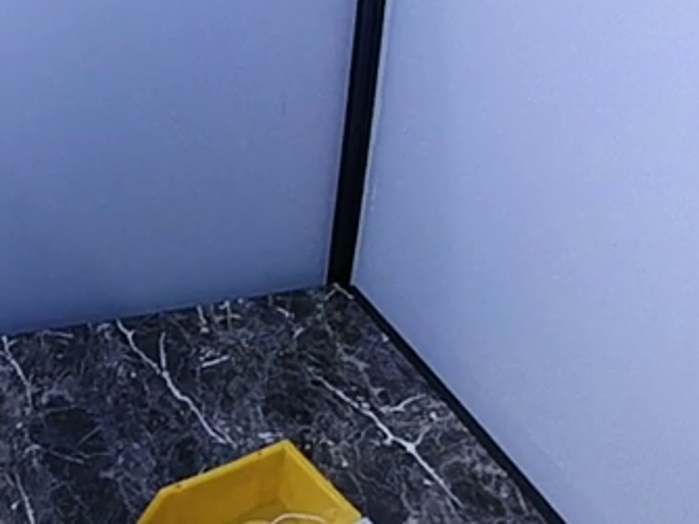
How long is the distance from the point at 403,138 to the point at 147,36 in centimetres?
37.2

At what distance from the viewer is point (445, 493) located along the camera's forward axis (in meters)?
0.758

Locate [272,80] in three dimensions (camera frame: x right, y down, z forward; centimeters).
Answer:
(-10.3, -25.1, 96.5)

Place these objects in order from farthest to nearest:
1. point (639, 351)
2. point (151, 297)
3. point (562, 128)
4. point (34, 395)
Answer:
point (151, 297), point (34, 395), point (562, 128), point (639, 351)

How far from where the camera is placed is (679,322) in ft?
1.990

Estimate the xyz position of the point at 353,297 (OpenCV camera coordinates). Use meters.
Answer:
(0.006, 0.054, 1.094)

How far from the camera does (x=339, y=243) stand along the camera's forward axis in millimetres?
1145

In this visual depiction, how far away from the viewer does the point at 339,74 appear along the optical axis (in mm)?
1014

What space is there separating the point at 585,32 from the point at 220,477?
0.551 metres

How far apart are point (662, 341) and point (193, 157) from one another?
0.648m

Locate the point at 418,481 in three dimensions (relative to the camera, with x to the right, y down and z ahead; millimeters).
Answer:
(80, 242, 770)

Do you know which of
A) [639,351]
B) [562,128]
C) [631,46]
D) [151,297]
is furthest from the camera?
[151,297]

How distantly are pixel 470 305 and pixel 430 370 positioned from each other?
0.433ft

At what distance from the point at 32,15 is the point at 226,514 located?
0.612 meters

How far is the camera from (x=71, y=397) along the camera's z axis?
2.634ft

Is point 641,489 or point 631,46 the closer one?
point 631,46

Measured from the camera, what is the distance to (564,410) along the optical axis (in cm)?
75.4

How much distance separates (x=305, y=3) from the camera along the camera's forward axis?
93.3 cm

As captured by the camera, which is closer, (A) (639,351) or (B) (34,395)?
(A) (639,351)

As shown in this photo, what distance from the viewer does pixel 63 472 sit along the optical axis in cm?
69.6

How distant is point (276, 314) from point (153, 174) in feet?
0.868

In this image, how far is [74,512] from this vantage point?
0.654 m
